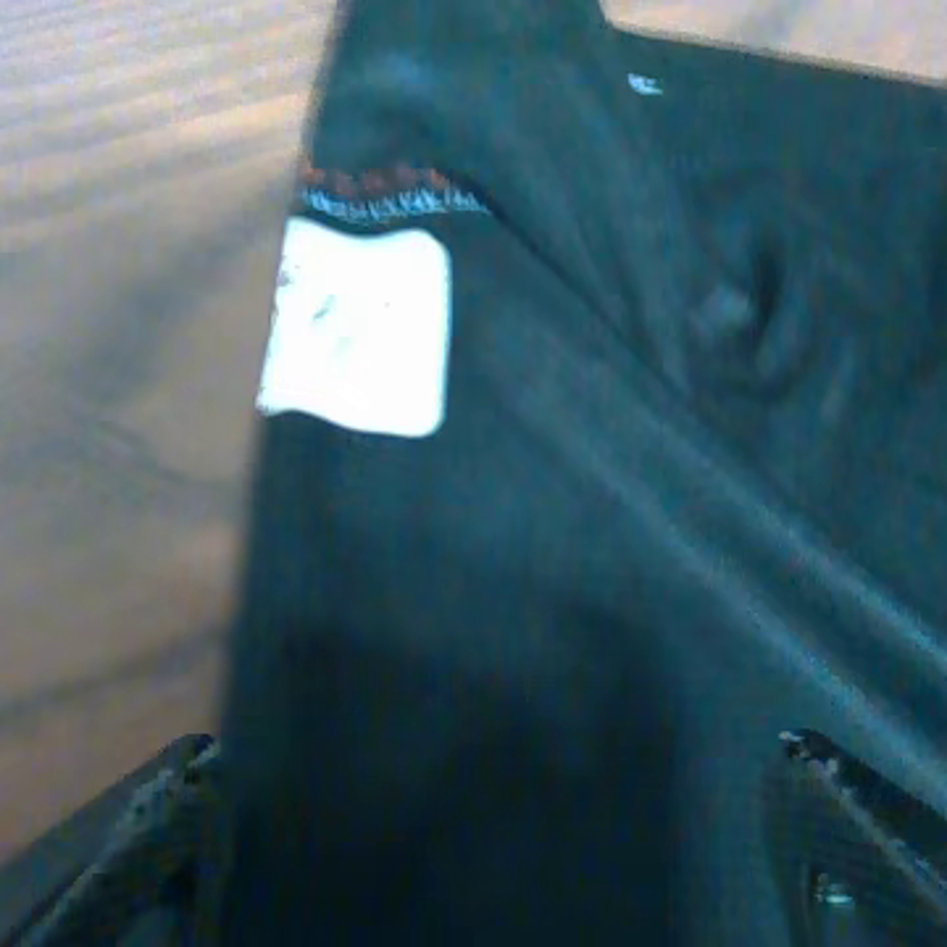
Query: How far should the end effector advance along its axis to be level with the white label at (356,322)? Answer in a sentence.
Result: The along-axis distance from the fingertips to the white label at (356,322) works out to 6.2 centimetres.
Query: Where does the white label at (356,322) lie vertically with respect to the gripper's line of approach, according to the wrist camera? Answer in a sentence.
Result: The gripper's vertical error to the white label at (356,322), expressed in its own frame, is 3.5 centimetres up.
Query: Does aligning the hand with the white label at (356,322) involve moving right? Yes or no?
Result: no
